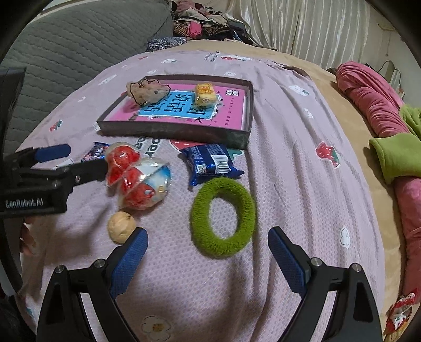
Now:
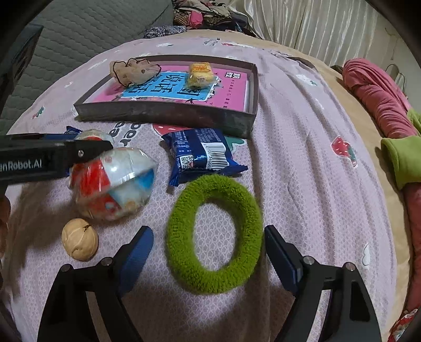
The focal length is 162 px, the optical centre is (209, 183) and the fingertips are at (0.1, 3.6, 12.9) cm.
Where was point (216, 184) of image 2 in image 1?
[223, 183]
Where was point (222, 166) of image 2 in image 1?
[226, 172]
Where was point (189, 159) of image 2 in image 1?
[203, 167]
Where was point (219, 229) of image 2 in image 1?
[225, 214]
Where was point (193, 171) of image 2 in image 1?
[206, 175]
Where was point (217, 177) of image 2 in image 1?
[223, 179]
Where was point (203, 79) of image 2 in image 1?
[207, 100]
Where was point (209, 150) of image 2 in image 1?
[217, 160]
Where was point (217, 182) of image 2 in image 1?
[224, 182]
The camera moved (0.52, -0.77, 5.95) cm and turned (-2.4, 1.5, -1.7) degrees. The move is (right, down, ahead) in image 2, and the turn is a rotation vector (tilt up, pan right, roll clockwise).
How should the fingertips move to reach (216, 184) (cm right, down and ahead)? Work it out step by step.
Same point in image 1: (223, 183)
Lens distortion: small
Without the rotation = (223, 183) rotated by (2.4, -1.5, 1.7) degrees = (219, 177)
Disparity in y = 177 − 184 = -7 px, too small to triangulate
Depth by eye ≈ 11.8 cm
Right of the camera = (x − centre x) × depth / focal length = (216 − 209) × 11.8 / 162 = 0.5 cm
Down from the camera = (y − centre y) × depth / focal length = (184 − 183) × 11.8 / 162 = 0.1 cm
From the fingertips = (right, down, depth) − fingertips = (0.5, 0.1, 11.8) − (0.1, 3.6, 12.9) = (0.4, -3.5, -1.1) cm
Between the fingers? no
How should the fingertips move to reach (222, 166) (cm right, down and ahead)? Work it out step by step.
Same point in image 1: (226, 172)
Lens distortion: small
Without the rotation = (226, 172) rotated by (2.4, -1.5, 1.7) degrees = (222, 166)
Disparity in x = 222 − 222 = 0 px, too small to triangulate
Depth by eye ≈ 13.9 cm
Right of the camera = (x − centre x) × depth / focal length = (222 − 209) × 13.9 / 162 = 1.1 cm
Down from the camera = (y − centre y) × depth / focal length = (166 − 183) × 13.9 / 162 = -1.5 cm
From the fingertips = (right, down, depth) − fingertips = (1.1, -1.5, 13.9) − (0.1, 3.6, 12.9) = (1.0, -5.1, 1.0) cm
Between the fingers? no
